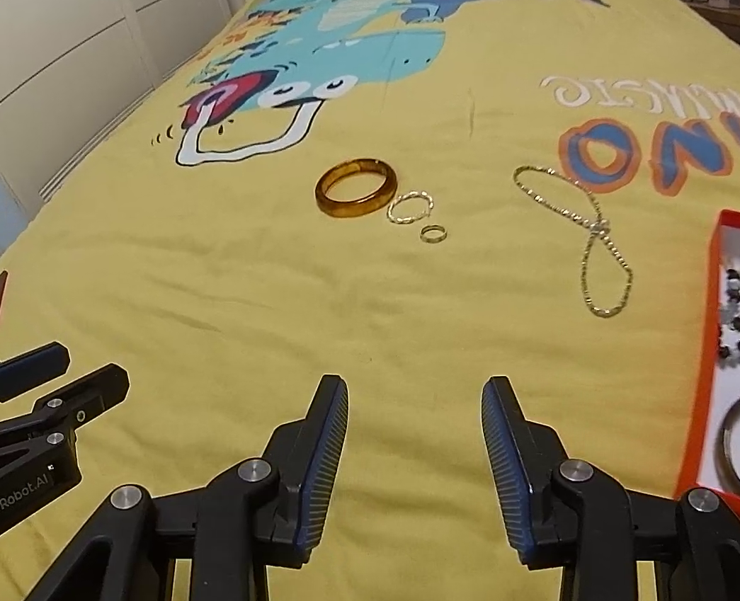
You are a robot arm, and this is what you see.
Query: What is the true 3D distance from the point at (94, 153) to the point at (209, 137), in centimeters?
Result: Taking depth into account, the point at (94, 153) and the point at (209, 137) are 43.8 centimetres apart.
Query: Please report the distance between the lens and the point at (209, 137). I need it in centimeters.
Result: From where the picture was taken, the point at (209, 137) is about 57.9 centimetres away.
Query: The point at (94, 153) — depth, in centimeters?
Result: The picture puts the point at (94, 153) at a depth of 78.6 centimetres.
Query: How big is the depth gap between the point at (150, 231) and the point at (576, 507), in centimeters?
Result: Along the viewing axis, the point at (150, 231) lies beyond the point at (576, 507) by 39.0 centimetres.
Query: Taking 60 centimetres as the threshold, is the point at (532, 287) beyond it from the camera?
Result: No.
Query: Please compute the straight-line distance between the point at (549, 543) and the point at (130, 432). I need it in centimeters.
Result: Measured in 3D, the distance from the point at (549, 543) to the point at (130, 432) is 32.8 centimetres.
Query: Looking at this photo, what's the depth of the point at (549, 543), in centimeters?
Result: The camera is separated from the point at (549, 543) by 6.2 centimetres.
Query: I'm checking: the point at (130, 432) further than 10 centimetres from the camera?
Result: Yes.
